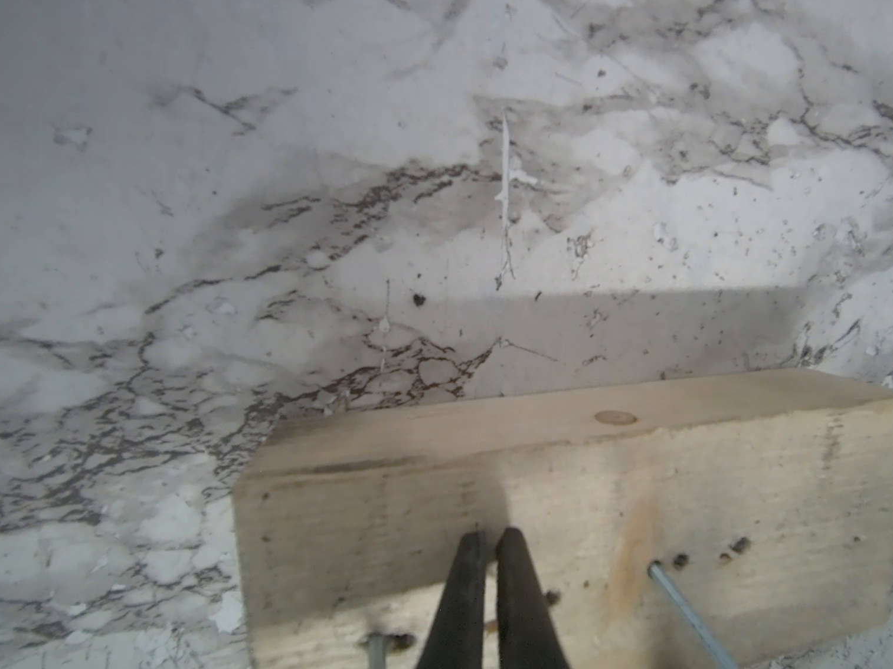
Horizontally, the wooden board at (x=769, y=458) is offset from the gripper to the right.
